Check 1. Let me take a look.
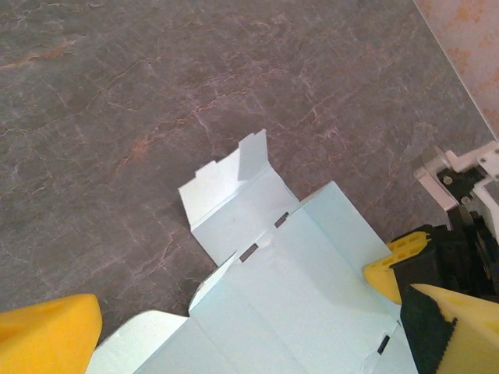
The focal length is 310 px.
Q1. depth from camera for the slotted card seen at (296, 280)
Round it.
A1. Close to 26 cm.

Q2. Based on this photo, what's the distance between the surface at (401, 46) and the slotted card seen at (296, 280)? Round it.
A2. It comes to 42 cm.

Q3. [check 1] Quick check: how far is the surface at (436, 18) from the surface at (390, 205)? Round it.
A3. Best guess: 51 cm.

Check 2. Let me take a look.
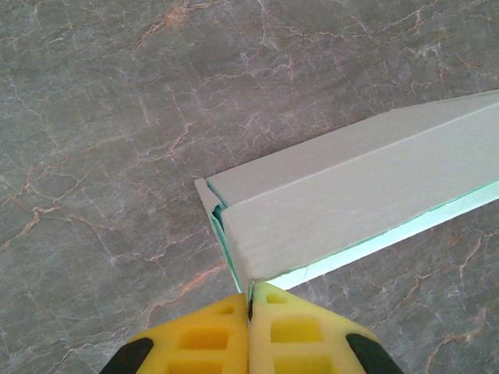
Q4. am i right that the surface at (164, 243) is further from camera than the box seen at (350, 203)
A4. Yes

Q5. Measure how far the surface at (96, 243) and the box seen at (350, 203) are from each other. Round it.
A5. About 16 cm, straight-line.

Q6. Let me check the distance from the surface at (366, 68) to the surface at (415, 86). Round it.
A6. They're about 5 cm apart.

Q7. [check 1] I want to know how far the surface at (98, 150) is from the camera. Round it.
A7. Around 23 cm.

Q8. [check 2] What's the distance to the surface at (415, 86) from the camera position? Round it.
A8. Depth: 25 cm.

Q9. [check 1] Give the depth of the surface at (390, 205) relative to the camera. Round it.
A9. 34 cm or so.

